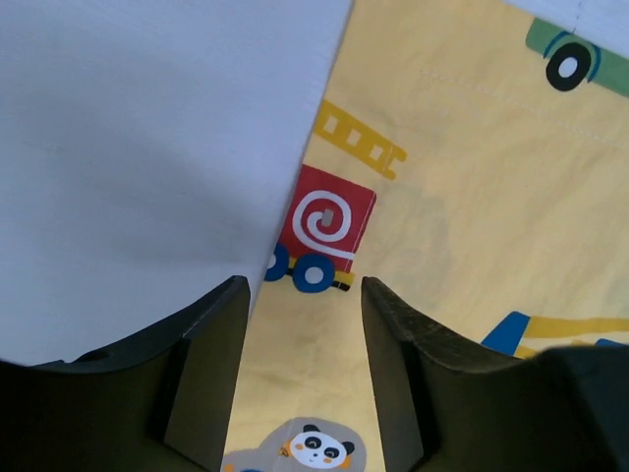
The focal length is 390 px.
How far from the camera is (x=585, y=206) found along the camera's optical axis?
16.8 cm

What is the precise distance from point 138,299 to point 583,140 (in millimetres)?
198

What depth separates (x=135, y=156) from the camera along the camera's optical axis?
0.473 ft

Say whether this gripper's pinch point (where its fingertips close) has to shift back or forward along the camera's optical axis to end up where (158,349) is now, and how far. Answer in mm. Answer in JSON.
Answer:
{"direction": "back", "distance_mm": 71}

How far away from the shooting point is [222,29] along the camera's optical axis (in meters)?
0.14

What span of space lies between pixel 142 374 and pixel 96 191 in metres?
0.11

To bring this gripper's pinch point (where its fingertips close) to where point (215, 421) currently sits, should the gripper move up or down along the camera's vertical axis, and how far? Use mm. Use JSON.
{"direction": "down", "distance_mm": 34}

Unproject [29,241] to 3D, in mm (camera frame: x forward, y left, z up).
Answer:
(149, 113, 0)

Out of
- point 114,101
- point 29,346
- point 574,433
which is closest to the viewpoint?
point 574,433

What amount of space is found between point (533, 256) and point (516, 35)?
0.09 metres

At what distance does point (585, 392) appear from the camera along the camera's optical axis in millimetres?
32

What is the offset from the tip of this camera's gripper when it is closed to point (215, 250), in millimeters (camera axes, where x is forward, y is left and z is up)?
(8, 36, 13)

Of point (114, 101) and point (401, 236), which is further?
point (401, 236)

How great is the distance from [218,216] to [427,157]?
3.43 inches

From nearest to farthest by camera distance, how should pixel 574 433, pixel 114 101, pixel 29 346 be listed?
pixel 574 433 → pixel 114 101 → pixel 29 346

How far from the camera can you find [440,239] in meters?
0.17

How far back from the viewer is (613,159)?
16.3 cm

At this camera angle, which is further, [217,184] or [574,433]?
[217,184]

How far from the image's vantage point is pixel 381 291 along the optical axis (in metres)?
0.12

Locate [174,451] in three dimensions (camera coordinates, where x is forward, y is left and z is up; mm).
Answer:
(78, 29, -43)

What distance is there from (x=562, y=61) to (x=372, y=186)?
89 mm

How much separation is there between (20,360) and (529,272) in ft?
0.75

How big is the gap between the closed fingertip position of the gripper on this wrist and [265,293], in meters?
0.02

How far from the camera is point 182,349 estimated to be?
0.270 feet

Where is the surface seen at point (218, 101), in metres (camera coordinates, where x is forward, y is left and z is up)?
(0.142, 0.037, 0.052)

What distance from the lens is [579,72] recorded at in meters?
0.15
